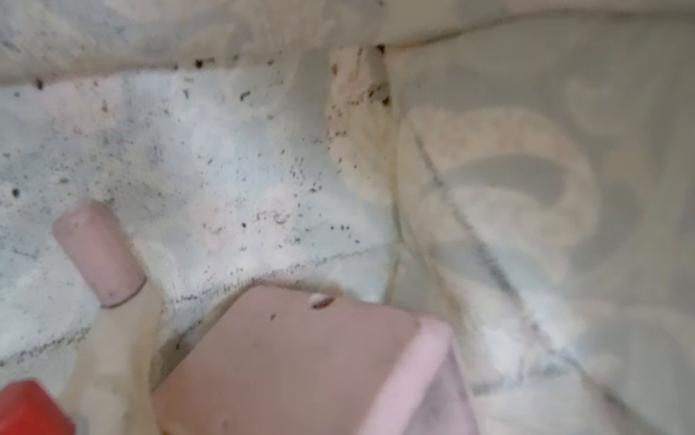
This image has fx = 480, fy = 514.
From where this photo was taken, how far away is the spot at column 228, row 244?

Close to 4 inches.

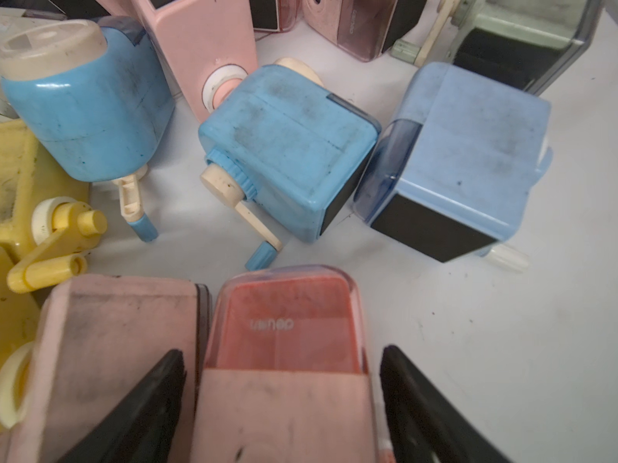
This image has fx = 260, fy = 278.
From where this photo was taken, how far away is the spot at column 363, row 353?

Close to 3 inches.

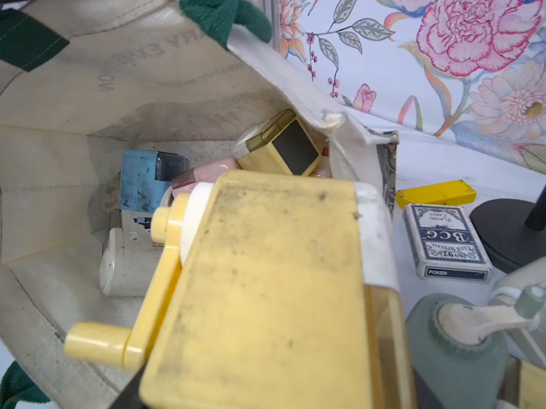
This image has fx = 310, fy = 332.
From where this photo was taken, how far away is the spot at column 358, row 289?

Close to 3 inches.

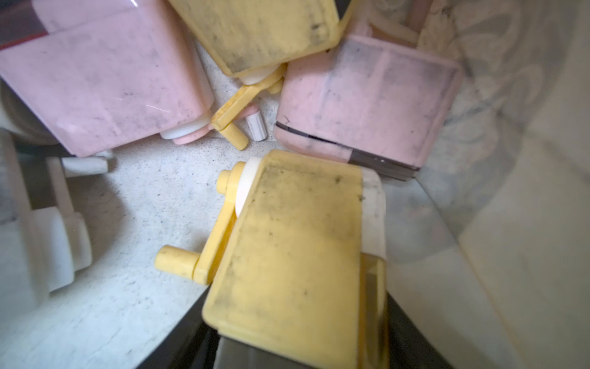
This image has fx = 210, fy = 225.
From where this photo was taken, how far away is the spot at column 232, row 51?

Close to 4 inches.

